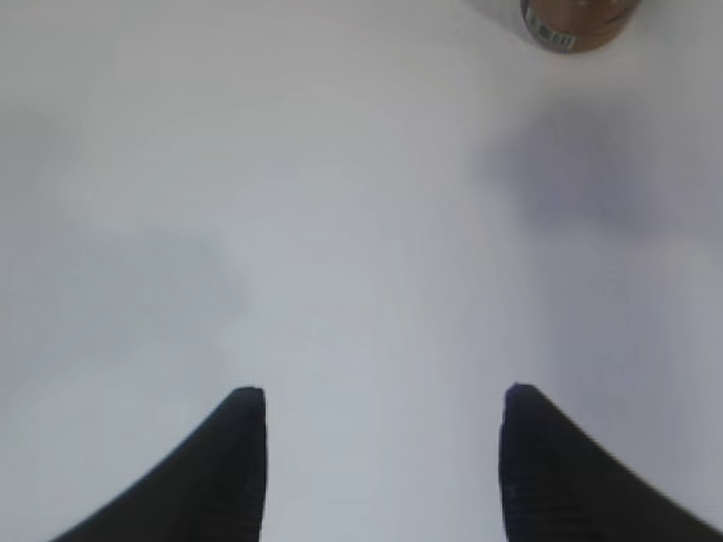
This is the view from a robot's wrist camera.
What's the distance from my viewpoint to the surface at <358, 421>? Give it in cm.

34.1

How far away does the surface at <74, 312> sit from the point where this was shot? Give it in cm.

36.7

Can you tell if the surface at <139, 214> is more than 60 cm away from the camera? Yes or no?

No.

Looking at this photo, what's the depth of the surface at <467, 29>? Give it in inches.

14.0

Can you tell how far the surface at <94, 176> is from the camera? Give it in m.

0.374

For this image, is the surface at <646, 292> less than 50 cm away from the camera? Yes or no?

Yes.

